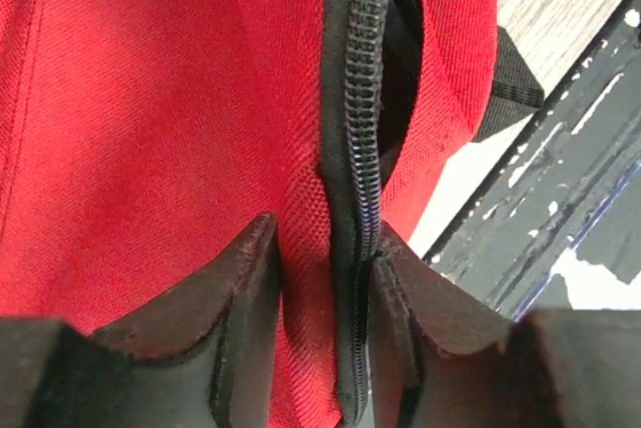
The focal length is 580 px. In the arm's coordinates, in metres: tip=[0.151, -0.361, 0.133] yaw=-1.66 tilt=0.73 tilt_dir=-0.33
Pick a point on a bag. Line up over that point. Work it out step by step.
Bag: pixel (91, 67)
Spot straight below the gripper: (319, 226)
Error right in the picture ≈ -0.064 m
Error up in the picture ≈ 0.039 m
Picture right, in the arm's axes = (cos(yaw), sin(yaw)) = (cos(-1.66), sin(-1.66)) = (-0.089, -0.996)
Picture up, in the arm's axes = (-sin(yaw), cos(yaw)) = (0.996, -0.089)
Move = error right · picture right + error up · picture up = -0.064 · (-0.089, -0.996) + 0.039 · (0.996, -0.089) = (0.045, 0.060) m
Goal = tip + move = (0.151, -0.361) + (0.045, 0.060) = (0.196, -0.301) m
Length of the move = √(0.045² + 0.060²) = 0.075 m
Lined up before moving (within 0.02 m)? 0.075 ≥ 0.02, so no
